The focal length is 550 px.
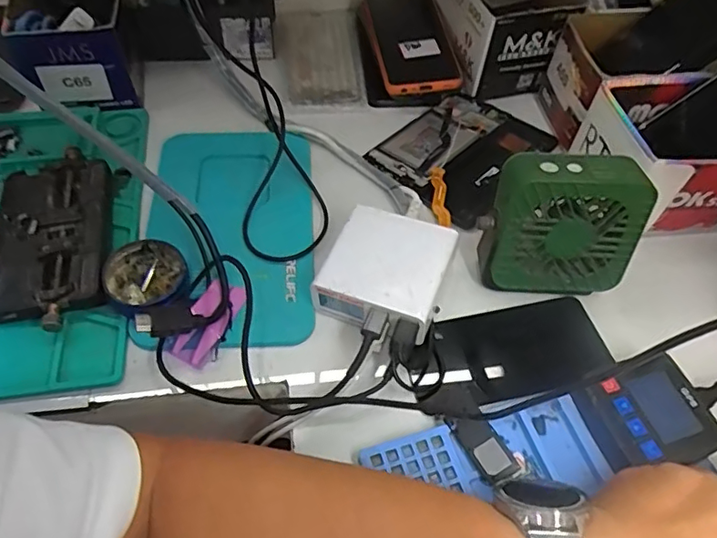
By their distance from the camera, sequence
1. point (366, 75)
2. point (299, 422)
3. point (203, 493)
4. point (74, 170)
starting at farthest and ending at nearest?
point (366, 75) → point (74, 170) → point (299, 422) → point (203, 493)

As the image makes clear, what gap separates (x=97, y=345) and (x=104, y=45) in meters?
0.282

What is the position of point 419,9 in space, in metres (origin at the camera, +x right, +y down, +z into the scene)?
(0.070, -0.297, 0.631)

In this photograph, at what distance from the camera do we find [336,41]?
0.614 meters

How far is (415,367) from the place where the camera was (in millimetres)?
395

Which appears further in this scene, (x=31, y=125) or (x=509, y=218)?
(x=31, y=125)

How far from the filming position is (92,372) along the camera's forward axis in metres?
0.386

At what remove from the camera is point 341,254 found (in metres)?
0.408

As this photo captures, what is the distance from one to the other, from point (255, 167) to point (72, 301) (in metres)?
0.200

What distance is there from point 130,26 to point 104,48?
10.2cm

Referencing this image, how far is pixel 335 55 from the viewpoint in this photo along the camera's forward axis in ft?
1.963

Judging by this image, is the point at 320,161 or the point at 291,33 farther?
the point at 291,33

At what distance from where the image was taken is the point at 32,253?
1.404ft

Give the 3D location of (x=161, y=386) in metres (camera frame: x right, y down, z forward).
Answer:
(-0.142, 0.085, 0.390)

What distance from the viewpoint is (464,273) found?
17.59 inches

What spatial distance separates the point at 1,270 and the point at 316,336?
25.7 centimetres

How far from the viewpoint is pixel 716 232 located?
0.493 m

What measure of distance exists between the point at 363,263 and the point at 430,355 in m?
0.083

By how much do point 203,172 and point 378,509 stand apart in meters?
0.350

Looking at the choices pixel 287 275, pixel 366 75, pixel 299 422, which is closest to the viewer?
pixel 299 422

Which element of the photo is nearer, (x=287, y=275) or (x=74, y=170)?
(x=287, y=275)

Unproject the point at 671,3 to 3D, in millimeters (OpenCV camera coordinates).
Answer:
(286, -243, 512)

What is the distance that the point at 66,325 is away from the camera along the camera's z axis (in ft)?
1.323
